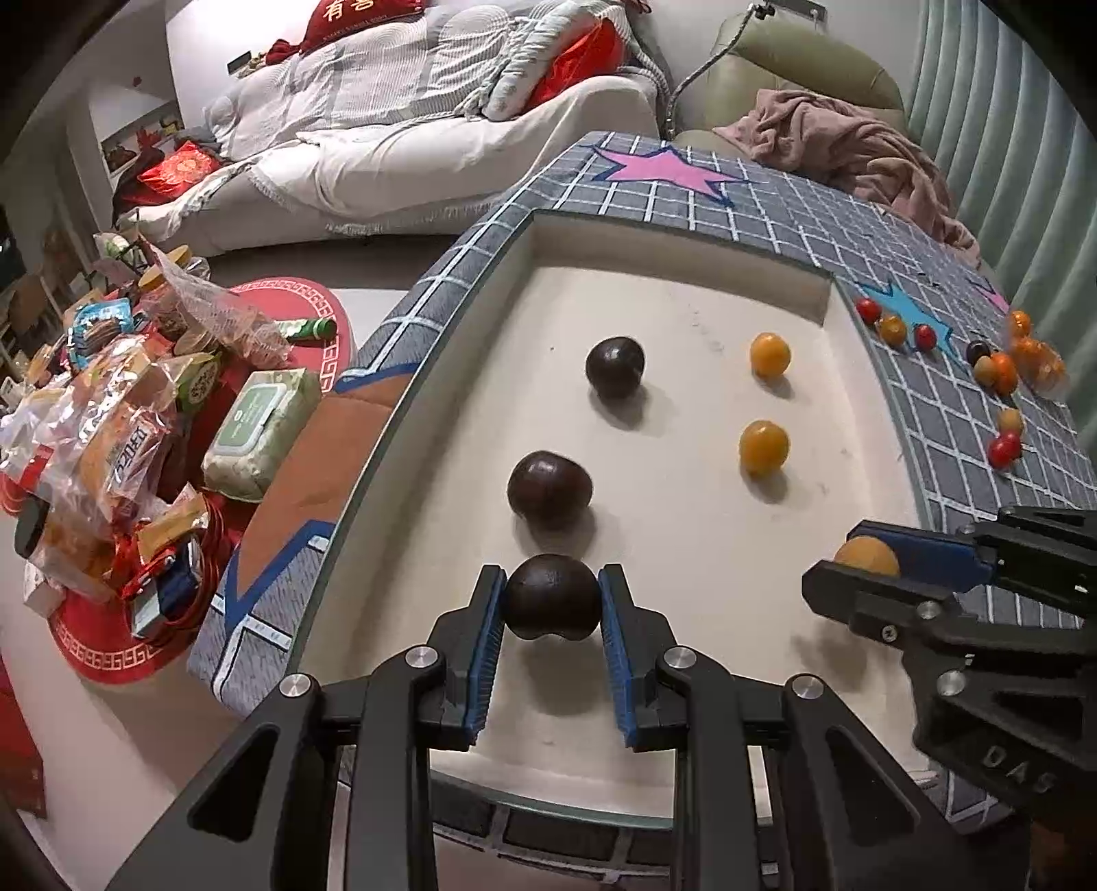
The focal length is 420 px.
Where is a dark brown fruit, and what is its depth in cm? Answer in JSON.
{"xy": [552, 595], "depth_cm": 10.7}
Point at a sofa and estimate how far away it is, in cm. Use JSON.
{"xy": [411, 138], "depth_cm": 85.6}
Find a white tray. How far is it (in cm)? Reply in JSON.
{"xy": [685, 548], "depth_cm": 14.8}
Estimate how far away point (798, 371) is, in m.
0.203
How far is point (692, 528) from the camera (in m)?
0.152
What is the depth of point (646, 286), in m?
0.240
